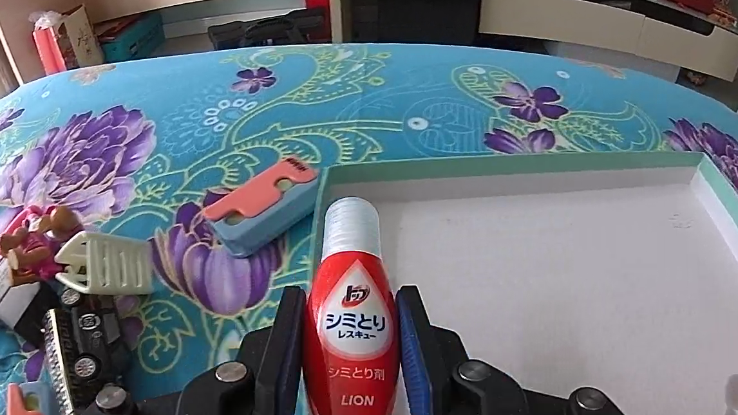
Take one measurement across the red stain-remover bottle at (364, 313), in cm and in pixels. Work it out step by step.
True size ≈ 2.4 cm
Endpoints: (308, 313), (396, 313)
Size in pixels = 396 − 308 = 88 px
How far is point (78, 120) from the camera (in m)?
0.343
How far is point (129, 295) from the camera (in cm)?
20.2
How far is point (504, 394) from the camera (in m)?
0.068
